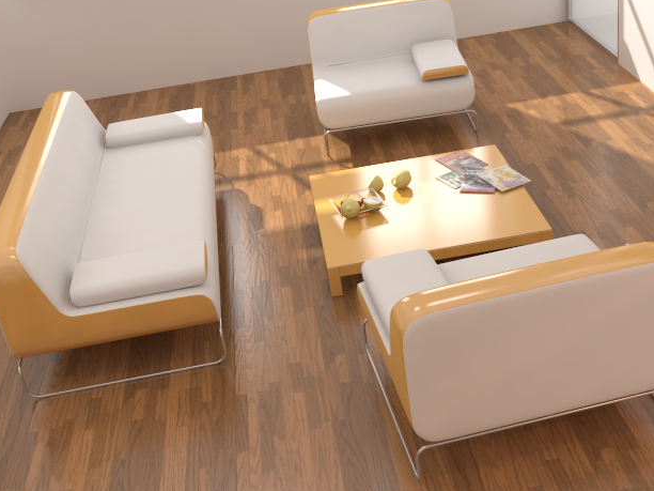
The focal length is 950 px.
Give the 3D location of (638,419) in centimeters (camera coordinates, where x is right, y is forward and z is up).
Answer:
(106, 320, -59)

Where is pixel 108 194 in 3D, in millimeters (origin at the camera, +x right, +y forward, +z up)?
(-1056, 4608, 248)

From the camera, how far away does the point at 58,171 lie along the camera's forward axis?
436 cm

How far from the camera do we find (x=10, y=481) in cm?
340

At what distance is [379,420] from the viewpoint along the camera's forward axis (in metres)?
3.40

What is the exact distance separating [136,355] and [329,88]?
223cm

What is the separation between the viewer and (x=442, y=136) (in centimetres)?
559

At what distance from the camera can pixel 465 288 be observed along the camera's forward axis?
9.33ft

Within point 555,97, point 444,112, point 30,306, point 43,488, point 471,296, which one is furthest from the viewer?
point 555,97

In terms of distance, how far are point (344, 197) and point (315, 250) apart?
297mm

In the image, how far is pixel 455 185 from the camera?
4628mm

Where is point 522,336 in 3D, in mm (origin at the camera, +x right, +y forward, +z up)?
(592, 2864, -276)

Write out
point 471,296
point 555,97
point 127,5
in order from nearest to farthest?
point 471,296
point 555,97
point 127,5

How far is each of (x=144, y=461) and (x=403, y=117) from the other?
2780 mm

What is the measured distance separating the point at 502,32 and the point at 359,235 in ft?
11.4

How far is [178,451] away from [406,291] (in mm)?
998

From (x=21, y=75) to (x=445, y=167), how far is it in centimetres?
369

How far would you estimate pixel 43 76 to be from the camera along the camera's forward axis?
23.1ft

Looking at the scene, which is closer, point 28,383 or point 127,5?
point 28,383

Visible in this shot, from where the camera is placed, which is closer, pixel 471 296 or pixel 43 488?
pixel 471 296

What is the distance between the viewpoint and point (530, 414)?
301 centimetres

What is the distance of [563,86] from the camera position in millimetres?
6031

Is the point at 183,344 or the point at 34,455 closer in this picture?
the point at 34,455
